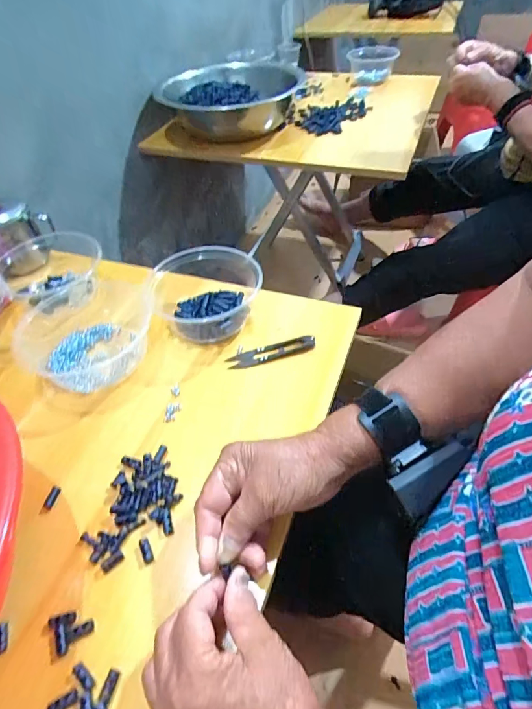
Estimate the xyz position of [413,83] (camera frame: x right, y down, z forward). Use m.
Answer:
(0.371, -0.681, 1.035)

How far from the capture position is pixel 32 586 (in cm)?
34.1

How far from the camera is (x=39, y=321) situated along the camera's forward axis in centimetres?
51.9

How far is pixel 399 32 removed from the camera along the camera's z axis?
1.434m

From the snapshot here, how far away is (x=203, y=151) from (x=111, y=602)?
2.701 feet

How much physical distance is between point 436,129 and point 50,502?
1725mm

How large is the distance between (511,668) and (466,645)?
1.27 inches

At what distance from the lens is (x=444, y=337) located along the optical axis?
32.1cm

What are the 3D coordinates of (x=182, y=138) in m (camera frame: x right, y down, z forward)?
(-0.179, -0.465, 0.886)

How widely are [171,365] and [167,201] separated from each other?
1.119 metres

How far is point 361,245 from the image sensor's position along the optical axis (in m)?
1.331

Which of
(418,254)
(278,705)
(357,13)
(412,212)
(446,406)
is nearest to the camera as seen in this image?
(278,705)

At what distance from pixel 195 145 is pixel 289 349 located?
63.0 centimetres

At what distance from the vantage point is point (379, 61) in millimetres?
1058

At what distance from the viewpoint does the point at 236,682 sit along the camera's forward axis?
230mm

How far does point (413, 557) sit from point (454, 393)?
0.400 feet

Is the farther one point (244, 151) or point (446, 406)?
point (244, 151)

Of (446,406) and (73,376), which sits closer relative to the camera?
(446,406)

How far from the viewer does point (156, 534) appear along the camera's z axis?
34.5 centimetres

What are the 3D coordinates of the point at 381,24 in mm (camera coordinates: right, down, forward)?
(420, -1206, 1503)

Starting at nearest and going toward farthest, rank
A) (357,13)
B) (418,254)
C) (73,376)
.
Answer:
(73,376), (418,254), (357,13)

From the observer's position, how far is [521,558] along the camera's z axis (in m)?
0.183

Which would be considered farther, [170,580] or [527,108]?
[527,108]
